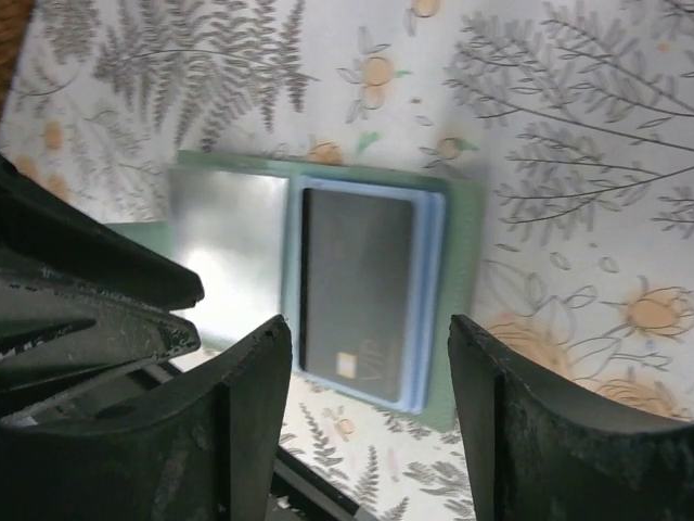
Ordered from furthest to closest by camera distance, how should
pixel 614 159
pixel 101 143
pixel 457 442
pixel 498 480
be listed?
pixel 101 143
pixel 457 442
pixel 614 159
pixel 498 480

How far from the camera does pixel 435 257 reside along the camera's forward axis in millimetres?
178

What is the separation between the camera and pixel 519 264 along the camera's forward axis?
167 mm

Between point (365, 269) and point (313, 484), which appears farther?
point (313, 484)

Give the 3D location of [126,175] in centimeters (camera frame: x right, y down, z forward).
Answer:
(-13.0, -5.0, 28.4)

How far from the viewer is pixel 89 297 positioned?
0.513 ft

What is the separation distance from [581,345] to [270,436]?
111mm

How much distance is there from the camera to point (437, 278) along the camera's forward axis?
17.9cm

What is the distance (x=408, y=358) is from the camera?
0.190 m

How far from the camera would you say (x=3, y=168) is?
17.3 cm

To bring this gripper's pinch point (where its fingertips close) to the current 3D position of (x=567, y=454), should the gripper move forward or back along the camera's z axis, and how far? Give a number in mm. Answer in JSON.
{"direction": "back", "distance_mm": 93}

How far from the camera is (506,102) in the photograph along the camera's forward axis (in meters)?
0.160

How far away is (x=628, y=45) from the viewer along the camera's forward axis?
0.449 ft

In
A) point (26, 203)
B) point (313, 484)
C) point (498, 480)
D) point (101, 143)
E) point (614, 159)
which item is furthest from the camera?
point (101, 143)

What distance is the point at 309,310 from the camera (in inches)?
8.45

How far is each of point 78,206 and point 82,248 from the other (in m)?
0.163

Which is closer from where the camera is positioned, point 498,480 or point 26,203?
point 498,480

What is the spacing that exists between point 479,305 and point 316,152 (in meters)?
0.096

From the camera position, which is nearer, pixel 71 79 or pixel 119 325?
pixel 119 325

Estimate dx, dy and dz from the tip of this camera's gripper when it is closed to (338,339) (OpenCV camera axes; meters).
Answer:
(-0.011, 0.015, 0.059)

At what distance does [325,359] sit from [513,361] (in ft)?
0.417

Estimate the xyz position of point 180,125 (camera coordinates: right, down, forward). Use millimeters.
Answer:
(-87, -71, 250)

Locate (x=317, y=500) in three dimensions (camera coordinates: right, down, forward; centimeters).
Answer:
(-1.6, 13.1, 25.5)

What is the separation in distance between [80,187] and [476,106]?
264mm

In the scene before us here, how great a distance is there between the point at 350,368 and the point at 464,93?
0.122 meters

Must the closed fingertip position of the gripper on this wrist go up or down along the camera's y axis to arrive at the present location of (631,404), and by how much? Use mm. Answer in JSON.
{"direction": "down", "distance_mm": 30}

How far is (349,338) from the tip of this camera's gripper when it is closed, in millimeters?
58
